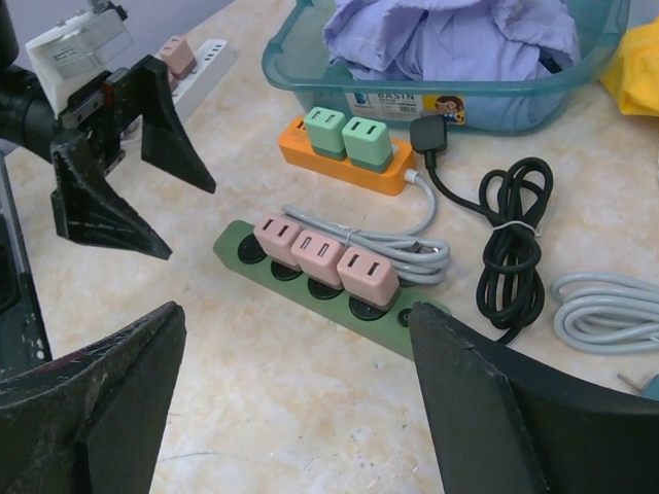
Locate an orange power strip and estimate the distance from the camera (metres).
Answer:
(372, 177), 0.461 metres

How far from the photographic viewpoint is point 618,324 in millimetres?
328

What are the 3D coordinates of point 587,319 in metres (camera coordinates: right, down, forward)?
(0.190, 0.054, 0.334)

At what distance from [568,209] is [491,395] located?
373 mm

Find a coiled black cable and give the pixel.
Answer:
[515,243]

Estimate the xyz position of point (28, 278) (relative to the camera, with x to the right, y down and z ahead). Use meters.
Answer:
(-0.391, 0.041, 0.557)

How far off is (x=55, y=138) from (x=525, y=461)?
34.4 cm

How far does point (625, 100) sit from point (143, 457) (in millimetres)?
473

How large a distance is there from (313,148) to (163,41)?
532mm

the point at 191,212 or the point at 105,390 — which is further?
the point at 191,212

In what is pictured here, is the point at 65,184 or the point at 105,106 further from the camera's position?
the point at 105,106

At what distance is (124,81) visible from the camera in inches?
13.12

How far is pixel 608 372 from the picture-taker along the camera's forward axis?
1.074ft

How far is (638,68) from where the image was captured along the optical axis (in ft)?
1.310

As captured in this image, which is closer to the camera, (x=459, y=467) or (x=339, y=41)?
(x=459, y=467)

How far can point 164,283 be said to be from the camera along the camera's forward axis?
489 mm

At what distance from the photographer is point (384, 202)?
467 mm

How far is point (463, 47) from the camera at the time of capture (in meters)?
0.466

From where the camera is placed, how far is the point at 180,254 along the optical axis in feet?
1.656
